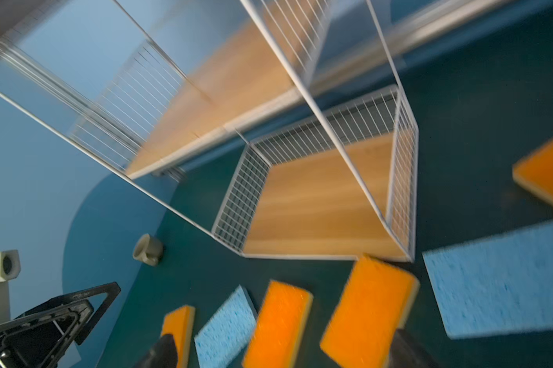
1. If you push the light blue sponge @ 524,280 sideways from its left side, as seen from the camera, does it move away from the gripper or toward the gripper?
Away from the gripper.
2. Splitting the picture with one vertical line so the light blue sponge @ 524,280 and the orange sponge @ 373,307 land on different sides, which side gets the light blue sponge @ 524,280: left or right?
Right.
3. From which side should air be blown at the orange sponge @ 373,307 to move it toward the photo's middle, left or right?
Right.
